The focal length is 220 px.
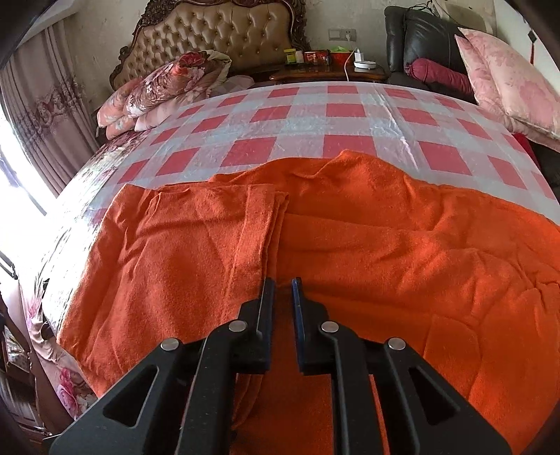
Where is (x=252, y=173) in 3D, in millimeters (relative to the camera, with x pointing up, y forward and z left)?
(48, 170, 24)

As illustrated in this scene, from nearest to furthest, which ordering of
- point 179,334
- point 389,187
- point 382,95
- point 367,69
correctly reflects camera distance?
point 179,334, point 389,187, point 382,95, point 367,69

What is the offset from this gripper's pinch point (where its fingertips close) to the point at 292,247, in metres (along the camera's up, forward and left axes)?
(0.027, 0.007, -0.005)

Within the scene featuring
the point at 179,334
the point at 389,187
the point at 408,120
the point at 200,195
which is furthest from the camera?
the point at 408,120

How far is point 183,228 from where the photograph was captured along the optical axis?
0.516 feet

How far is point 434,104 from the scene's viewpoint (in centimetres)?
26.6

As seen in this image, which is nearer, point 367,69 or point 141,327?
point 141,327

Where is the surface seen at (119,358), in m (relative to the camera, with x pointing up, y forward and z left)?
(-0.090, 0.102, 0.118)

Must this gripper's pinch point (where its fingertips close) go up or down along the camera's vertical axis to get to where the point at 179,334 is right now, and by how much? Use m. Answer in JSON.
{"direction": "down", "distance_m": 0.025}

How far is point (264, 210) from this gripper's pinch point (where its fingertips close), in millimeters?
54

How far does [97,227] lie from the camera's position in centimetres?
22.5

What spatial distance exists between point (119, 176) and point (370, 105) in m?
0.446

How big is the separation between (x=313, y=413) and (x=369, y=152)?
223 millimetres

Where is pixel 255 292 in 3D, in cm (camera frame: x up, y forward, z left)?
(-3.2, 11.3, 1.5)

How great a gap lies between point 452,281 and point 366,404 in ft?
0.310

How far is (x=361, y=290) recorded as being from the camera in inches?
4.41

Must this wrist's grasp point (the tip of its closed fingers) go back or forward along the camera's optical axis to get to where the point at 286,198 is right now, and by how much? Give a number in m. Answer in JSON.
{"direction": "forward", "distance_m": 0.024}

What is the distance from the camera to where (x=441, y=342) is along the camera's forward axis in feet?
0.261

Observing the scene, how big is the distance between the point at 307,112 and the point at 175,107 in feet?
3.596

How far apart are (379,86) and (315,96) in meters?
0.147

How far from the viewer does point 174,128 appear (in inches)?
14.31

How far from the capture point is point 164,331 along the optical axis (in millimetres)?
114

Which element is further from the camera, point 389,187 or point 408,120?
point 408,120

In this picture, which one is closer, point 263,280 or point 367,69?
point 263,280

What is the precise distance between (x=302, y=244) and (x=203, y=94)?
49.61 inches

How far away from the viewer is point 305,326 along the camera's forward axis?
81 mm

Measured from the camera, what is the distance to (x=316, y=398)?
0.084 m
